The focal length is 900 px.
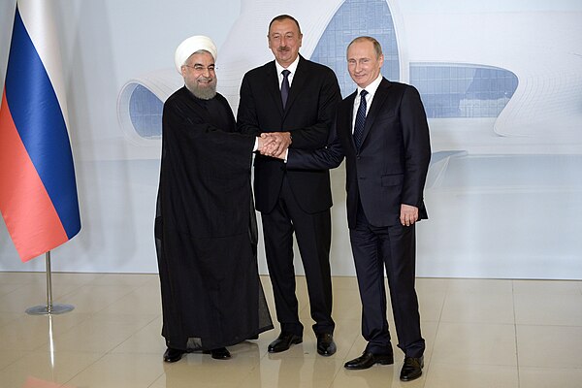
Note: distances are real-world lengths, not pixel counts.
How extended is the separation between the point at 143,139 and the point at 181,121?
7.18 feet

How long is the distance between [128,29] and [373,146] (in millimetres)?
2978

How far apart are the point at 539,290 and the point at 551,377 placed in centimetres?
171

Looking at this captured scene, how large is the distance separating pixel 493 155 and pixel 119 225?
2752mm

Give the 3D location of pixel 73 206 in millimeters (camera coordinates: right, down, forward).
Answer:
(-1357, 76, 5602)

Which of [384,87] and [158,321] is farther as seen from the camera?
[158,321]

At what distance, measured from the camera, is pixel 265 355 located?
456cm

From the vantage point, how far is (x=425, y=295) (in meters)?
5.68

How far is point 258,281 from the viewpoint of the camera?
4562 millimetres

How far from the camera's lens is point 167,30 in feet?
20.9

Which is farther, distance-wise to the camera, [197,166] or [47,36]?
[47,36]

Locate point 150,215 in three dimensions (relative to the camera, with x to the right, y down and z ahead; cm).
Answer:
(-103, 16, 661)

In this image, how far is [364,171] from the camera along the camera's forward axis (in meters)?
4.12

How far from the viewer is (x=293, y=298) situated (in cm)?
466

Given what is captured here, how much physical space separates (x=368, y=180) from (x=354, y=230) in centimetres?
29

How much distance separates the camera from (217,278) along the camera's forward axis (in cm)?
451

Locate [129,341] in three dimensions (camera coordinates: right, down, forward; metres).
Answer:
(-0.88, 0.81, 4.90)

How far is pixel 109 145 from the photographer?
6.62m

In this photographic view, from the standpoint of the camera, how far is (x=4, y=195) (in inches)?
213

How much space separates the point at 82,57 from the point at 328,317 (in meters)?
3.05

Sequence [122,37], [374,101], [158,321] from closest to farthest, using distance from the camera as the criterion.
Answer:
[374,101] < [158,321] < [122,37]

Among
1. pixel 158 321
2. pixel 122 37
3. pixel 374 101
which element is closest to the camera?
pixel 374 101
